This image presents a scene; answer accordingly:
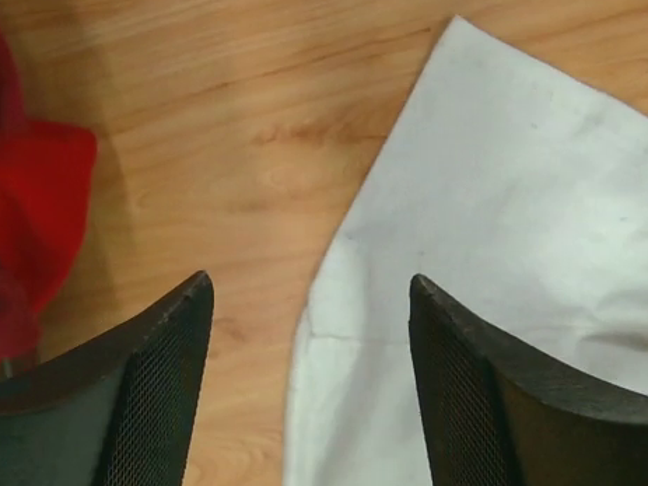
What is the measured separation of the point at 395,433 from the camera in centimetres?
34.8

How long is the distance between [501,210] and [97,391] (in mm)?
288

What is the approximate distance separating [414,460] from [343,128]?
211 millimetres

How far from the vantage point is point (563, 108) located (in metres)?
0.31

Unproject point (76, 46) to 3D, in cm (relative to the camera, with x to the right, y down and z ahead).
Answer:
(-15.5, -12.2, 33.0)

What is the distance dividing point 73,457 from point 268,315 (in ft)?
0.92

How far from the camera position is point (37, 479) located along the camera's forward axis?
0.186 ft

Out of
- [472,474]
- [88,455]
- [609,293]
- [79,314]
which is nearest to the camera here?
[88,455]

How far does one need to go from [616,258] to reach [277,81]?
0.23m

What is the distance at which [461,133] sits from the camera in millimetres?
319

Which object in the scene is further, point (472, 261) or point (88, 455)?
point (472, 261)

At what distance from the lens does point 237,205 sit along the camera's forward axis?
33.5 centimetres

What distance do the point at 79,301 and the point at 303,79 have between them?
202 millimetres

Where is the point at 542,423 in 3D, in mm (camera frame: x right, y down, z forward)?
(25, 21, 64)

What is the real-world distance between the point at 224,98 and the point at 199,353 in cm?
22.9

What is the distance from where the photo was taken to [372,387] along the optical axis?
13.59 inches

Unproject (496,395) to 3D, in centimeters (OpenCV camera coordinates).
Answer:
(2.5, 2.2, 7.9)

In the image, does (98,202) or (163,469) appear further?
(98,202)

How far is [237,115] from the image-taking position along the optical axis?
1.076 ft

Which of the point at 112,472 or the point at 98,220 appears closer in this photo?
the point at 112,472

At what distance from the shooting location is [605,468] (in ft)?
0.17

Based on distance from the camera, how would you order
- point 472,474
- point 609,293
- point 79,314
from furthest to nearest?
point 79,314 > point 609,293 > point 472,474

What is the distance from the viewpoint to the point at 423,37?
31.4cm
